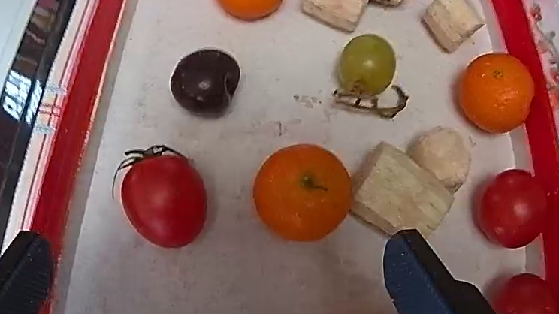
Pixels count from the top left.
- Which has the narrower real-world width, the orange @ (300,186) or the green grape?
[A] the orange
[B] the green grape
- [B] the green grape
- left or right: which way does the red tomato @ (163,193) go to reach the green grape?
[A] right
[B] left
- [A] right
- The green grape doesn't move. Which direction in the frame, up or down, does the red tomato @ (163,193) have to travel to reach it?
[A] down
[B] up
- [B] up
